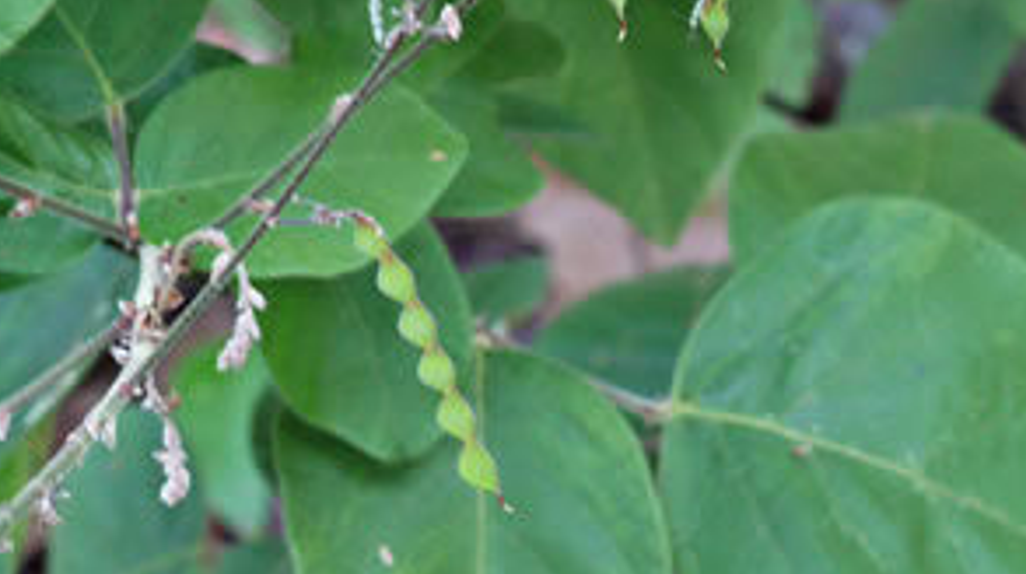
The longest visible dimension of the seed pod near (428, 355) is 1.2 inches.
